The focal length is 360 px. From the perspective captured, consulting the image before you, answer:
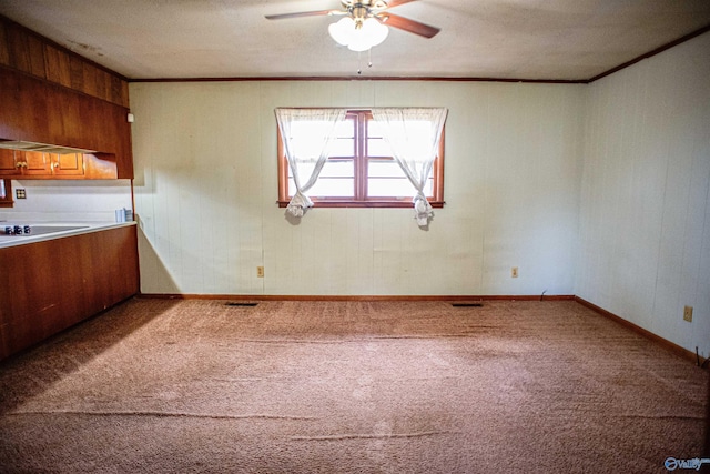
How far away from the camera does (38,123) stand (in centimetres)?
293

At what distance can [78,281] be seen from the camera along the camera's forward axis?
3322mm

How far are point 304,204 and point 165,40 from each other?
1.88m

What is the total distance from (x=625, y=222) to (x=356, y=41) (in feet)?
10.1

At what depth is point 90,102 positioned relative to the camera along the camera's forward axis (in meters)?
3.47

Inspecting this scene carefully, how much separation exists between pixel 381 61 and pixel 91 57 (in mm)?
2682

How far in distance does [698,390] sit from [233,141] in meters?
4.45

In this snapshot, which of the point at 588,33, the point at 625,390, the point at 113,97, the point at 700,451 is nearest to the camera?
the point at 700,451

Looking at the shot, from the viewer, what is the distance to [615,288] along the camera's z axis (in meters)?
3.57

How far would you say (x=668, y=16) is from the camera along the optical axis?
2469 mm

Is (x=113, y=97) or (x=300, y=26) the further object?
(x=113, y=97)

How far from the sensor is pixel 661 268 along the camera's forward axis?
3047 mm

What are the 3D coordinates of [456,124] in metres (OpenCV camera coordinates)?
(1.12, -1.24, 3.98)

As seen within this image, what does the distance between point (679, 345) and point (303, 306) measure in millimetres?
3348

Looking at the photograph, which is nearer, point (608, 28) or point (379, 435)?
point (379, 435)

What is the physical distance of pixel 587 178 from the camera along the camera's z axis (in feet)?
13.1

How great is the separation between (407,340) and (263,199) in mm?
2208

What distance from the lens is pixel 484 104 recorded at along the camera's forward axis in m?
3.96

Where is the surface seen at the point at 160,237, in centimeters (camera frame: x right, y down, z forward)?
(-225, 0, 415)

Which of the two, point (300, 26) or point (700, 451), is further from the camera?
point (300, 26)

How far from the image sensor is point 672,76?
292 centimetres

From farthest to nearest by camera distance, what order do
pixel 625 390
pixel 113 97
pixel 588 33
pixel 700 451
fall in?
pixel 113 97 > pixel 588 33 > pixel 625 390 > pixel 700 451

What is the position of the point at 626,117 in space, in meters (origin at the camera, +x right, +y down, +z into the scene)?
(2.58, -1.14, 3.42)
